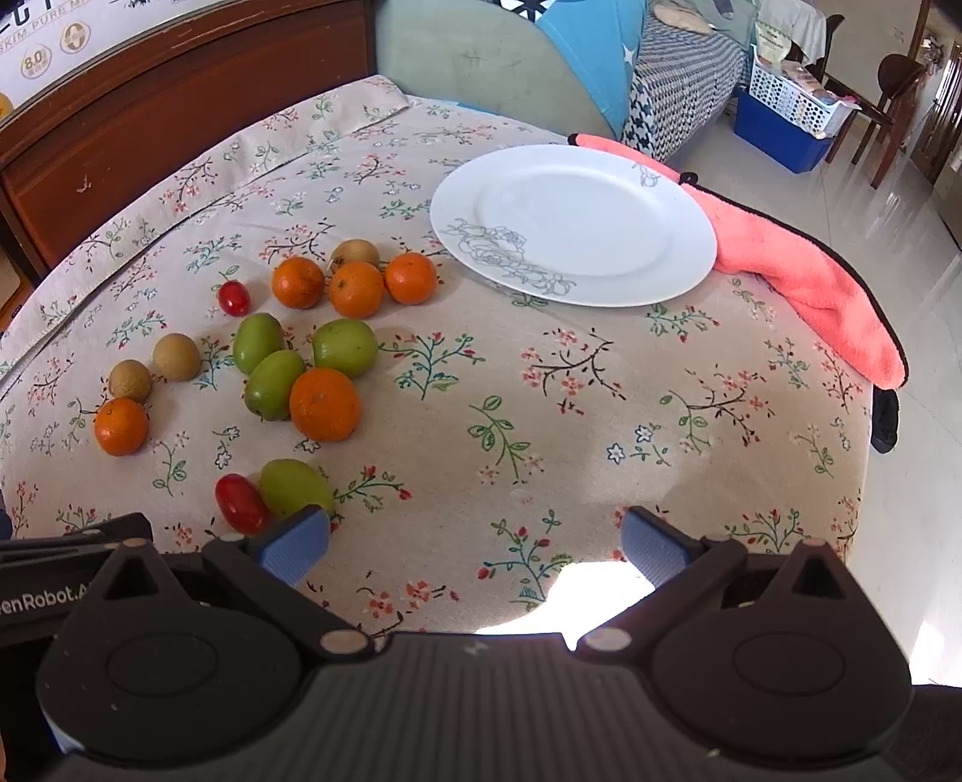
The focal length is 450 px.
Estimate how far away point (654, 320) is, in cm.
26.4
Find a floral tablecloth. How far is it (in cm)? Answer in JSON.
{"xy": [602, 409], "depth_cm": 22.4}
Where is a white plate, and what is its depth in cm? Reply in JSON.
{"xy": [680, 265], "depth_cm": 26.6}
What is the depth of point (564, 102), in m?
0.396
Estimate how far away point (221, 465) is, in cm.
19.9
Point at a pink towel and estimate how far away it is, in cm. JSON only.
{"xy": [812, 283], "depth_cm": 26.2}
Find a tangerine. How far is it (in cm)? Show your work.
Location: (325, 405)
Opposite edges: (325, 368), (325, 442)
Size in pixels = 442 - 368 = 74 px
Physical size ≈ 3.4 cm
Distance = focal length × physical size / size in pixels = 450 × 3.4 / 74 = 20.7 cm
